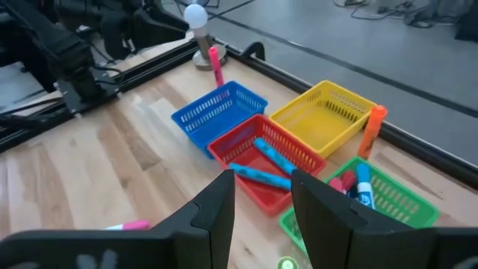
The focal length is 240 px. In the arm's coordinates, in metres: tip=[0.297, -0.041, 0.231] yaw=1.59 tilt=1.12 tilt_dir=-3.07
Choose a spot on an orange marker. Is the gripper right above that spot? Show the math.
Orange marker: pixel (371, 128)
Going straight down, the gripper lands: below the image
Offset right in the image: about 0.152 m
Offset up in the image: about 0.173 m
Image right, in the arm's axes = (cos(yaw), sin(yaw)) = (cos(1.59), sin(1.59)) = (-0.019, 1.000)
Image up, in the arm's axes = (-sin(yaw), cos(yaw)) = (-1.000, -0.019)
Move = offset right * image right + offset up * image up = 0.152 * (-0.019, 1.000) + 0.173 * (-1.000, -0.019) = (-0.176, 0.149) m
Target = tip + move = (0.297, -0.041) + (-0.176, 0.149) = (0.121, 0.108) m
Length of the move = sqrt((-0.176)^2 + 0.149^2) = 0.231 m
Lined up (within 0.02 m)? 0.231 >= 0.02, so no
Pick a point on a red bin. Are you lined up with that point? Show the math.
Red bin: pixel (258, 155)
Going straight down, the gripper lands: below the image
Offset right in the image: about -0.005 m
Offset up in the image: about 0.213 m
Image right, in the arm's axes = (cos(yaw), sin(yaw)) = (cos(1.59), sin(1.59)) = (-0.019, 1.000)
Image up, in the arm's axes = (-sin(yaw), cos(yaw)) = (-1.000, -0.019)
Move = offset right * image right + offset up * image up = -0.005 * (-0.019, 1.000) + 0.213 * (-1.000, -0.019) = (-0.213, -0.009) m
Target = tip + move = (0.297, -0.041) + (-0.213, -0.009) = (0.084, -0.050) m
Length of the move = sqrt((-0.213)^2 + (-0.009)^2) = 0.213 m
Lined up (within 0.02 m)? 0.213 >= 0.02, so no
